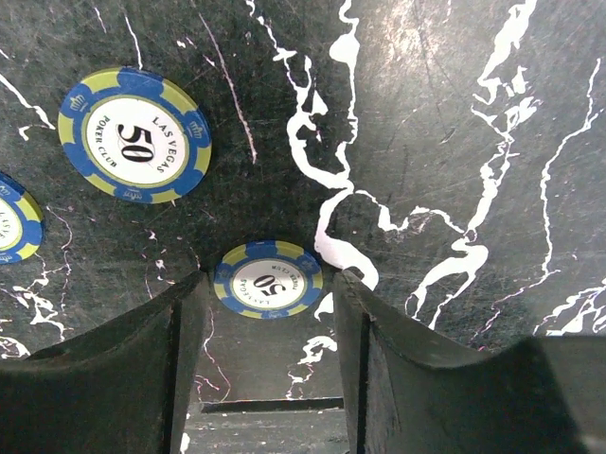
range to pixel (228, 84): 104 mm
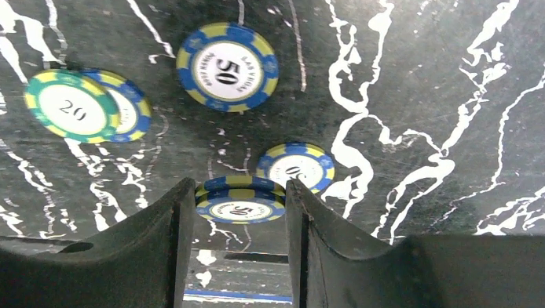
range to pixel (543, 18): 121 mm
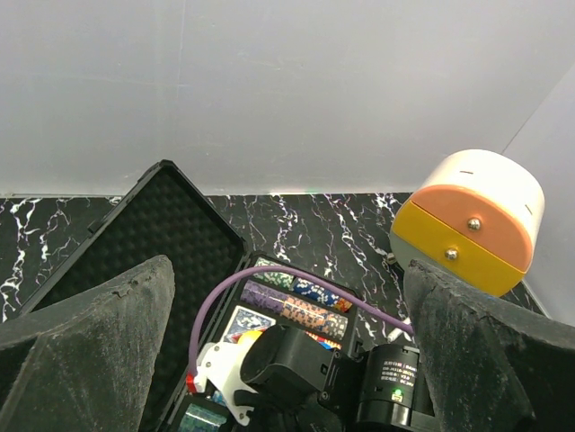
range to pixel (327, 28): 645 mm
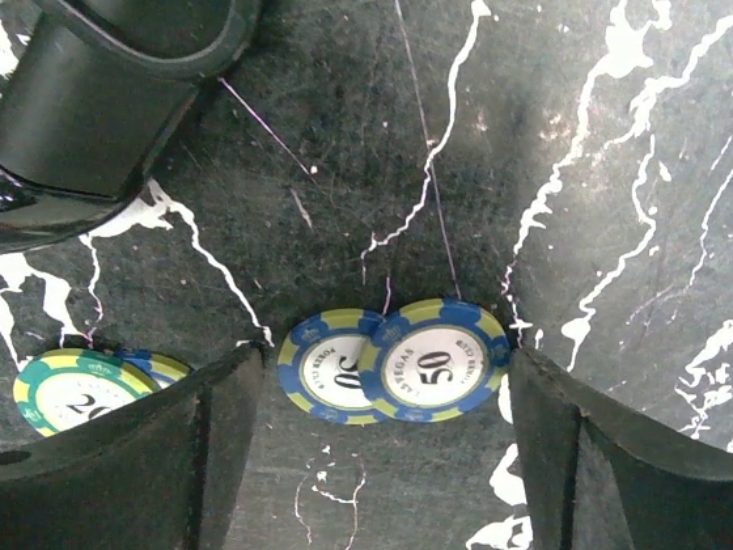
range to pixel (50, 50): 88 mm
